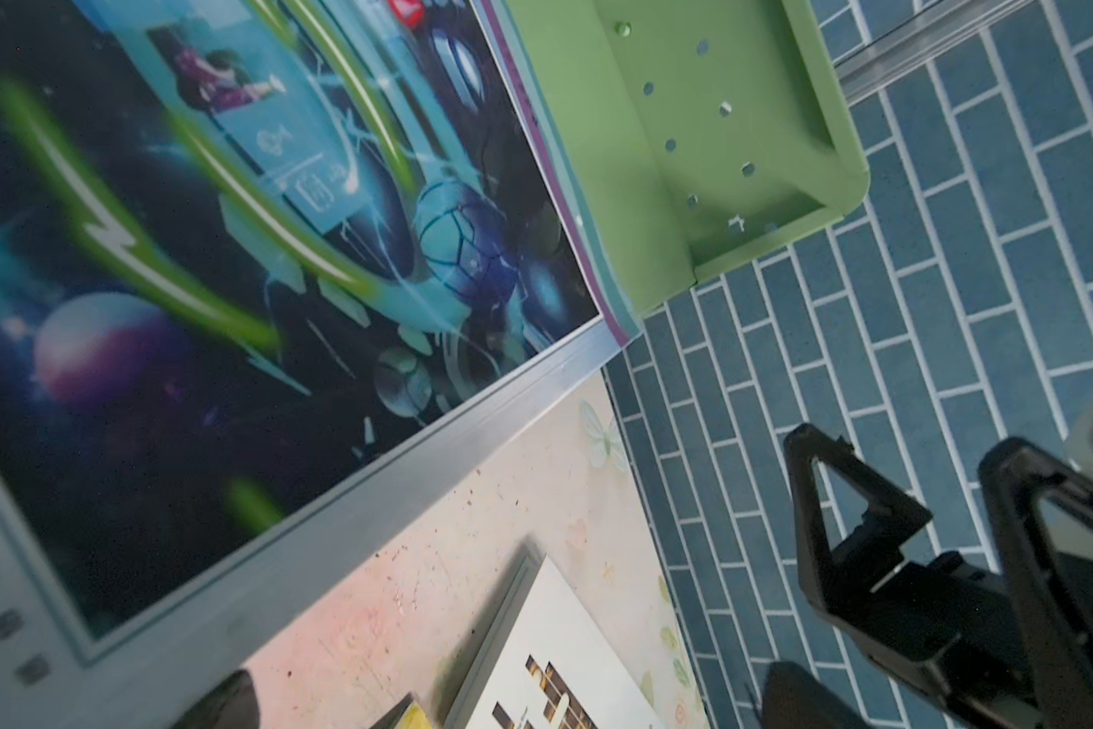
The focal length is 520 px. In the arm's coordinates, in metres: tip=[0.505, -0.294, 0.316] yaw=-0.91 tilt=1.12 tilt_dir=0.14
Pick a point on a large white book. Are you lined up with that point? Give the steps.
Large white book: pixel (556, 726)
Where the gripper would land if it went straight down: (460, 670)
Error right in the picture ~ 0.336 m
Error up in the picture ~ -0.063 m
Picture right, in the arm's axes = (cos(yaw), sin(yaw)) = (cos(-0.91), sin(-0.91)) = (0.614, -0.790)
Picture up, in the arm's axes = (-sin(yaw), cos(yaw)) = (0.790, 0.614)
Move = error right * picture right + error up * picture up = 0.336 * (0.614, -0.790) + (-0.063) * (0.790, 0.614) = (0.157, -0.304) m
Target = tip + move = (0.505, -0.294) + (0.157, -0.304) = (0.662, -0.598) m
Length of the move = sqrt(0.157**2 + (-0.304)**2) = 0.342 m
Lined up (within 0.02 m)? 0.342 >= 0.02, so no
